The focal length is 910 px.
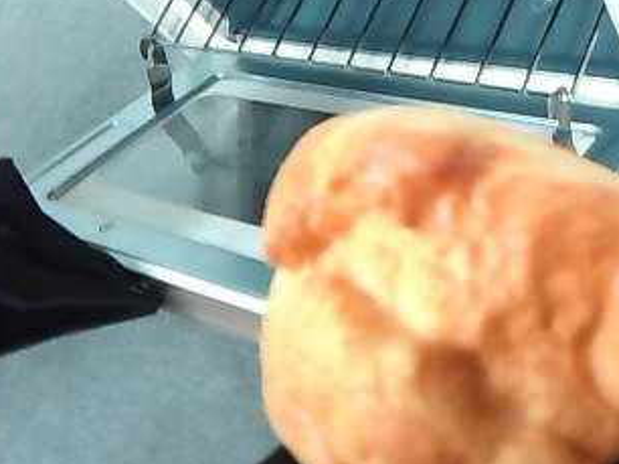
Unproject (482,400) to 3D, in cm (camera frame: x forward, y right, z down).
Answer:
(8.4, 1.6, 1.6)

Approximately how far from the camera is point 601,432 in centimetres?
8.5

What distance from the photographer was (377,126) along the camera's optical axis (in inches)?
3.58

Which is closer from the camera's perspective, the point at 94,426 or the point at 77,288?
the point at 77,288

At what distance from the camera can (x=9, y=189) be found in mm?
443

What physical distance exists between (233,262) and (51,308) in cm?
8.4

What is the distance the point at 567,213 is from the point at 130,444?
0.451 m

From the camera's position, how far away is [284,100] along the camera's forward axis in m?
0.513

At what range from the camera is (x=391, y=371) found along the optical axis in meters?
0.084

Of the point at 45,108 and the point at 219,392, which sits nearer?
the point at 219,392

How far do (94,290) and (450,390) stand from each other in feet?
1.272

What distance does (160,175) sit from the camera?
1.728 ft

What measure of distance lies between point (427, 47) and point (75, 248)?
0.210m

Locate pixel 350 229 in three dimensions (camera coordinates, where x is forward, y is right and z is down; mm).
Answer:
(90, 4, 0)

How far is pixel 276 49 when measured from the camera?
0.537m

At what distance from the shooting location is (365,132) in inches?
3.57

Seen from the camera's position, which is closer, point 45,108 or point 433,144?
point 433,144

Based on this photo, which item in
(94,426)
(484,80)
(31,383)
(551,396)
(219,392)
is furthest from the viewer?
(31,383)

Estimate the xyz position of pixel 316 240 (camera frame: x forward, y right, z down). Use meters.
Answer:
(0.091, 0.001, 0.001)

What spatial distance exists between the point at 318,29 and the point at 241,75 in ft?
0.173

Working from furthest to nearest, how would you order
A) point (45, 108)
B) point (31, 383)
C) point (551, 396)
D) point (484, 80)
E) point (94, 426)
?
point (45, 108) → point (31, 383) → point (94, 426) → point (484, 80) → point (551, 396)

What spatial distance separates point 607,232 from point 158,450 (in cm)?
43.7

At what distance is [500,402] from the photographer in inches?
3.33
